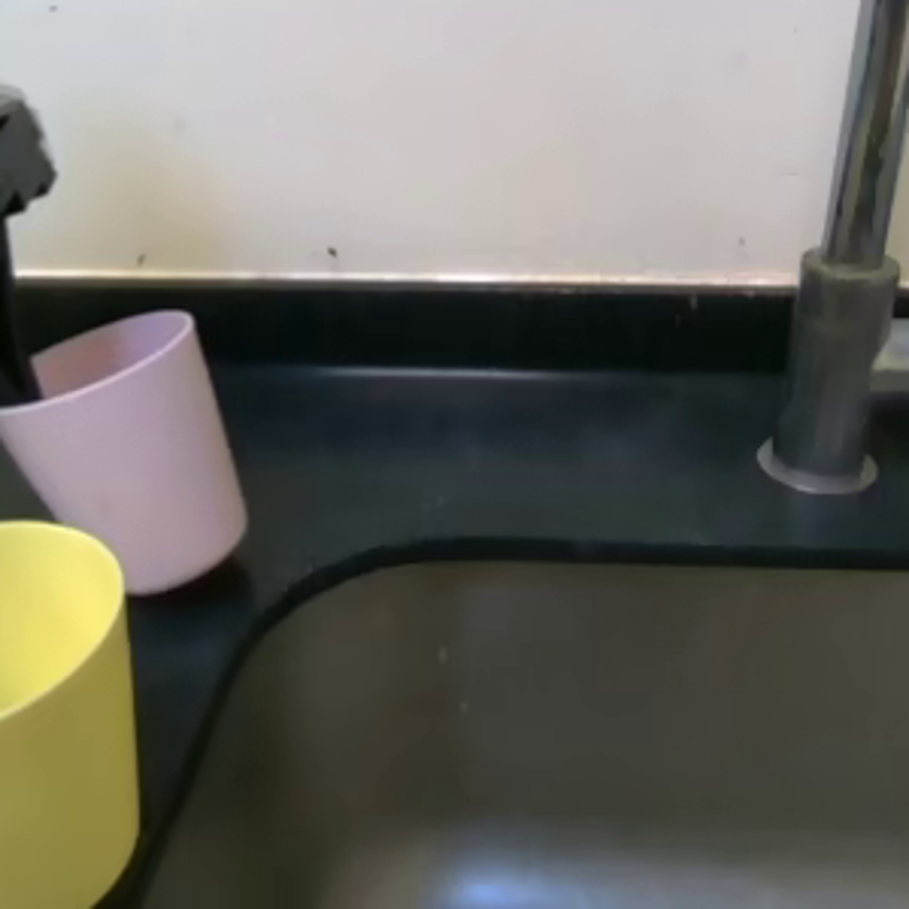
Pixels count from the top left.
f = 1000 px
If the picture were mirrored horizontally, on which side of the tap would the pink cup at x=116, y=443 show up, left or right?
right

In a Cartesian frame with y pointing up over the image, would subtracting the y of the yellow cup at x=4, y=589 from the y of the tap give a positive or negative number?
positive

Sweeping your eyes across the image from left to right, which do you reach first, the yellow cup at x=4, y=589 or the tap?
the yellow cup

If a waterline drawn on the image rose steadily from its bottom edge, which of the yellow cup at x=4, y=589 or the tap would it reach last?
the tap

